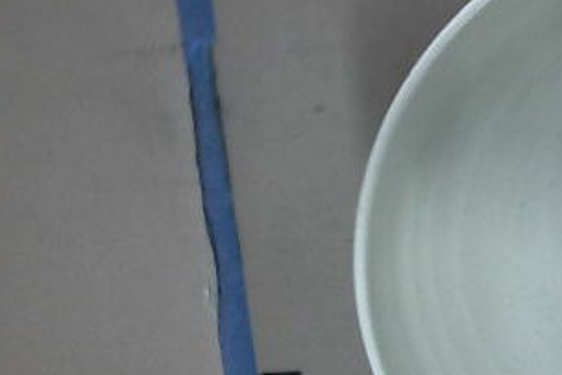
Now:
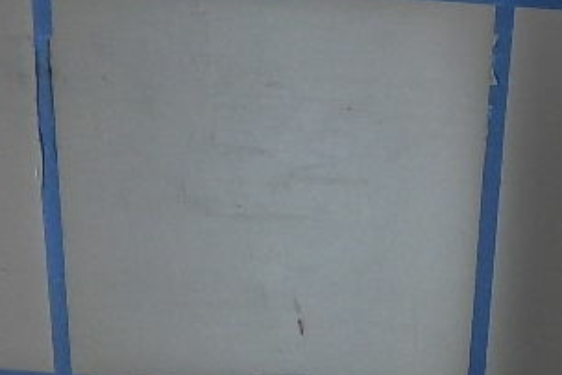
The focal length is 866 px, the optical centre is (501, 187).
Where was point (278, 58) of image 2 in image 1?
out of view
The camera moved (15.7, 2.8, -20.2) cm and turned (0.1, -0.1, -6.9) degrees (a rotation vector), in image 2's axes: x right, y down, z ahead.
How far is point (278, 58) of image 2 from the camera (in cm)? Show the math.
Same point in image 1: out of view, so can't triangulate
Estimated depth: about 44.9 cm
